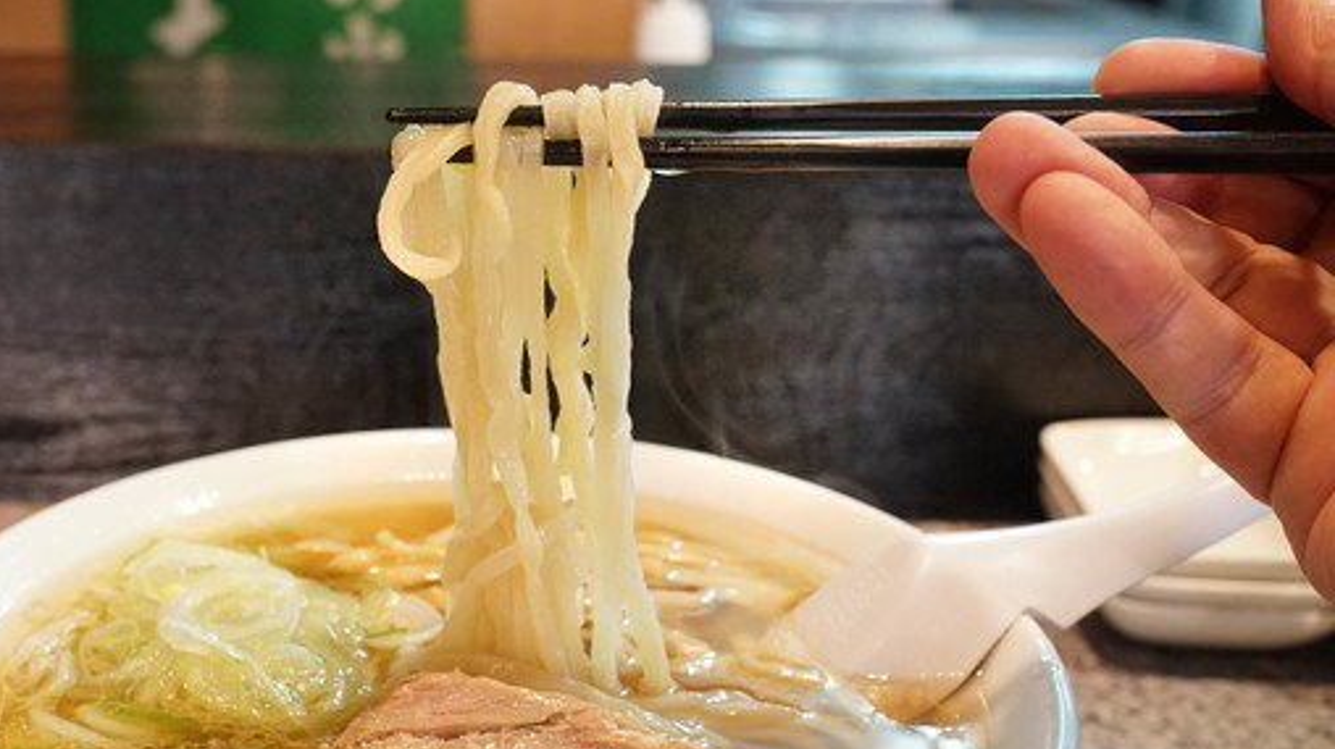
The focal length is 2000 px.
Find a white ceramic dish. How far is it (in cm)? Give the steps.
Pixel: (1204, 582)
Opposite edges: (1055, 424), (1299, 645)
Size in pixels = sqrt((1299 - 1055)**2 + (645 - 424)**2) = 329 px
Actual size ~ 7.0 cm
Distance from the camera = focal length * actual size / size in pixels = 2000 * 7.0 / 329 = 42.6 cm
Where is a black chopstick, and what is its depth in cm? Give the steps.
Pixel: (915, 116)
Opposite edges: (387, 116), (1310, 116)
Size in pixels = 1310 - 387 = 923 px
Actual size ~ 16.3 cm
Distance from the camera = focal length * actual size / size in pixels = 2000 * 16.3 / 923 = 35.3 cm
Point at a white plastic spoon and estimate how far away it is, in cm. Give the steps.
Pixel: (1002, 582)
Opposite edges: (808, 645), (1260, 503)
Size in pixels = sqrt((1260 - 808)**2 + (645 - 503)**2) = 474 px
Actual size ~ 8.6 cm
Distance from the camera = focal length * actual size / size in pixels = 2000 * 8.6 / 474 = 36.3 cm
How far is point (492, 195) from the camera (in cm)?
34.8
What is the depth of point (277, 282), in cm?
48.1
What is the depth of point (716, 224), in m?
0.47
